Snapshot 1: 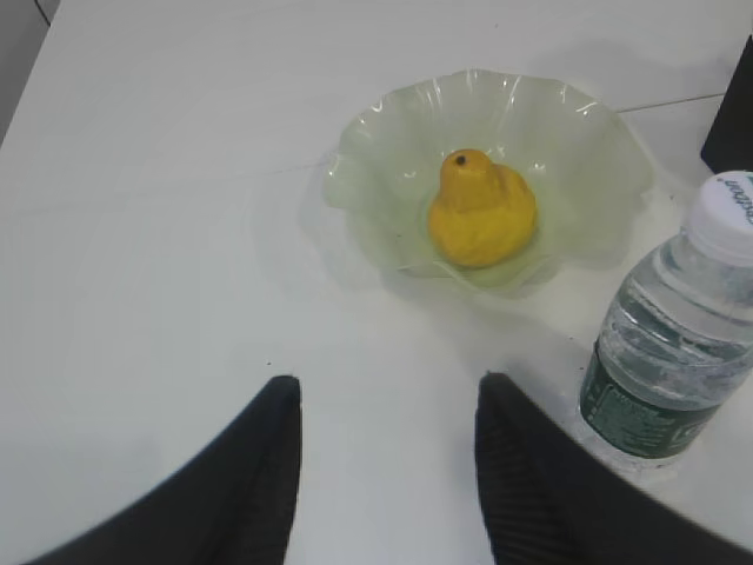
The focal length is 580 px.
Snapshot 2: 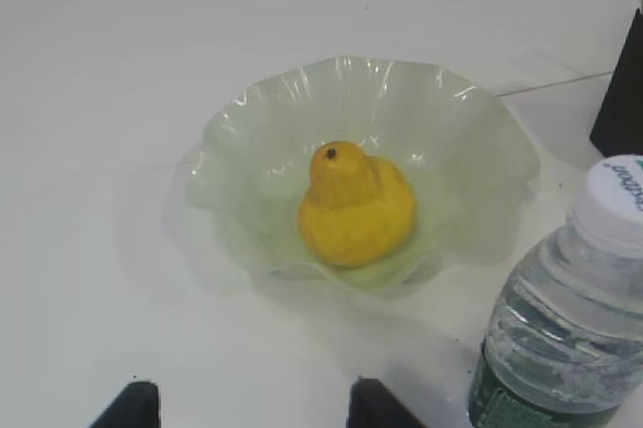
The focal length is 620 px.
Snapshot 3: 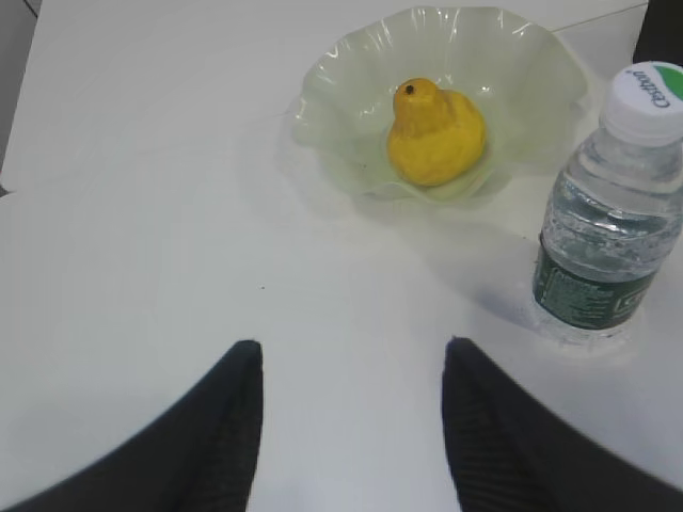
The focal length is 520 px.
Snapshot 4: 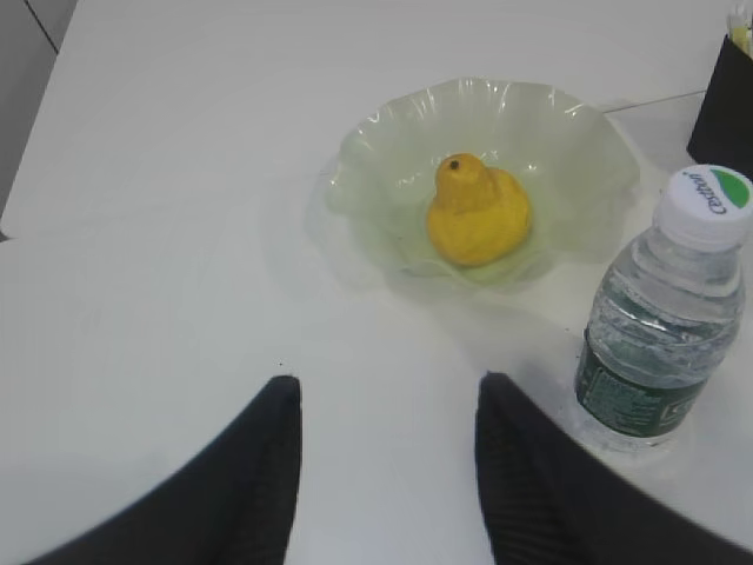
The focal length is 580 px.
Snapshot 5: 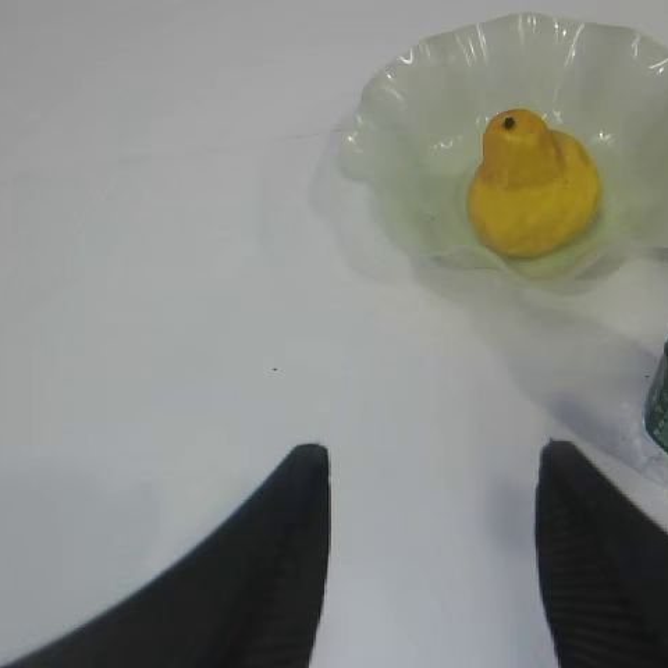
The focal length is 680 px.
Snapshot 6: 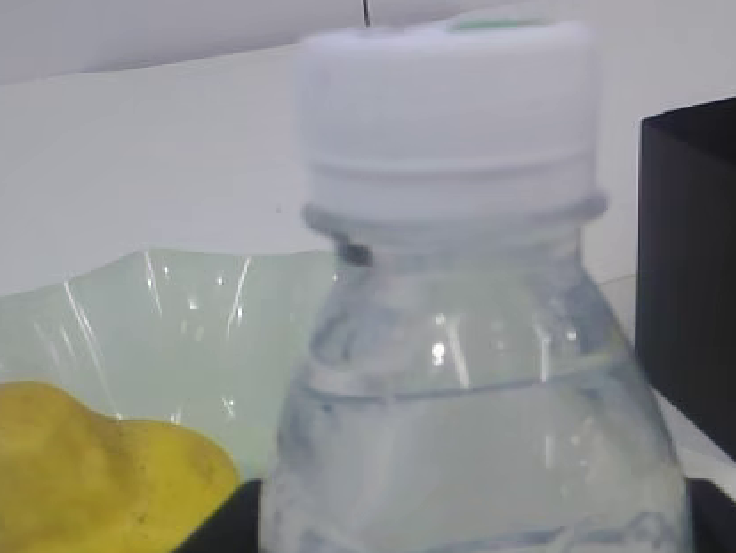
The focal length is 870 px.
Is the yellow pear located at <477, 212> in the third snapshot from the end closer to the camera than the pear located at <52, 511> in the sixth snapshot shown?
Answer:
No.
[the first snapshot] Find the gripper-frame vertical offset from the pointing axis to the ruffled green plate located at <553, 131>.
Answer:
Up 0.3 inches.
